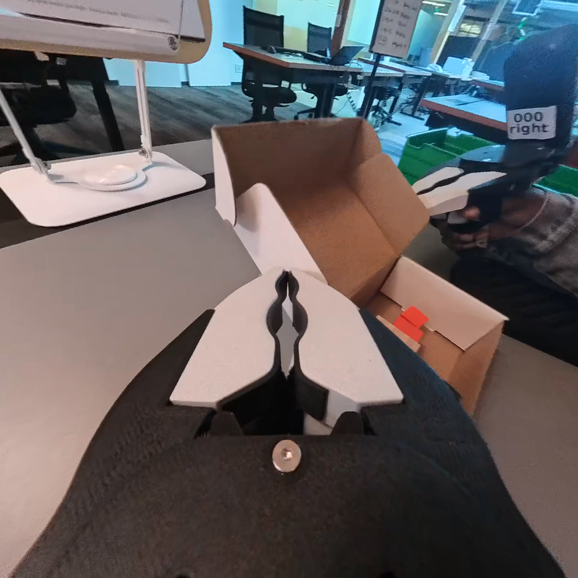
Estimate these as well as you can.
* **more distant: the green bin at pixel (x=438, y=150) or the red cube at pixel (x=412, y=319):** green bin
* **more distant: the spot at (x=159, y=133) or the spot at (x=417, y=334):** spot at (x=159, y=133)
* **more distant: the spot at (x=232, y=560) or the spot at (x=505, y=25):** spot at (x=505, y=25)
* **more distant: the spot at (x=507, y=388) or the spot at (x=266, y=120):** spot at (x=266, y=120)
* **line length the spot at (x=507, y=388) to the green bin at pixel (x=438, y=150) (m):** 0.35
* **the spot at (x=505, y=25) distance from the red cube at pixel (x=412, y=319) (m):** 7.35
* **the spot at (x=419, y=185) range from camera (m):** 0.25
